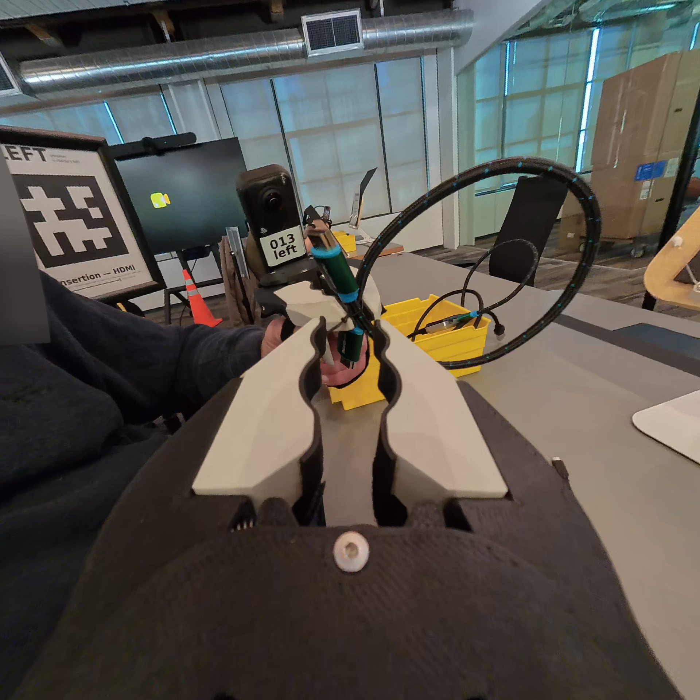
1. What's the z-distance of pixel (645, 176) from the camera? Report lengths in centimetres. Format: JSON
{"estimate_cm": 273.5}
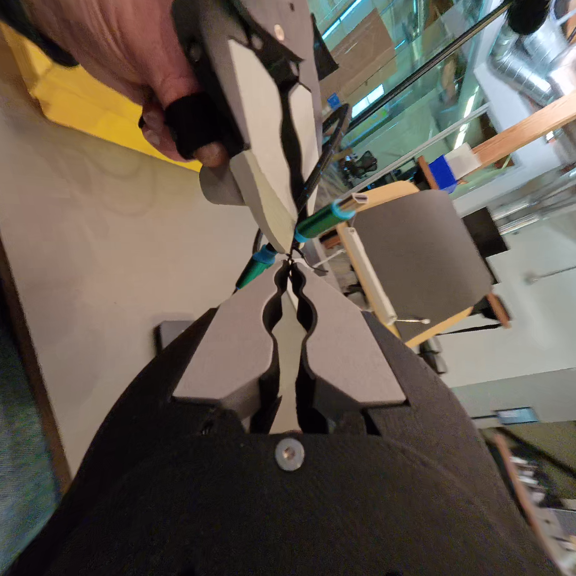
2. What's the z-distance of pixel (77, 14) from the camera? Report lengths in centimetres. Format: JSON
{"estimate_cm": 11.5}
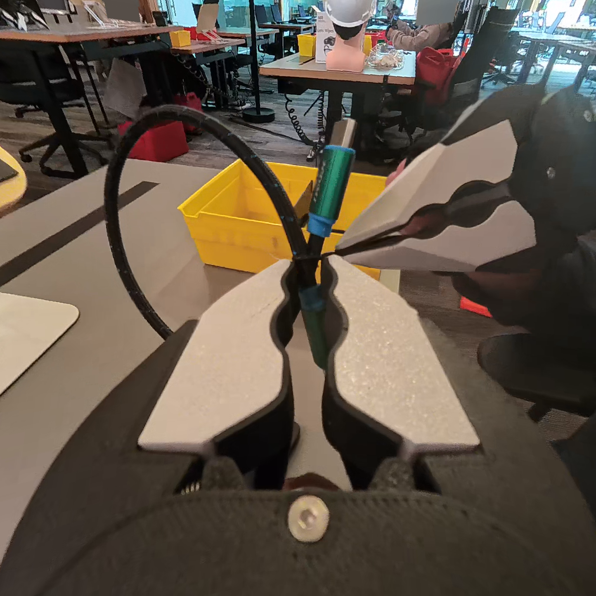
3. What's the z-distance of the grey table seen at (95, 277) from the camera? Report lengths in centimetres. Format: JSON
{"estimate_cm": 52.6}
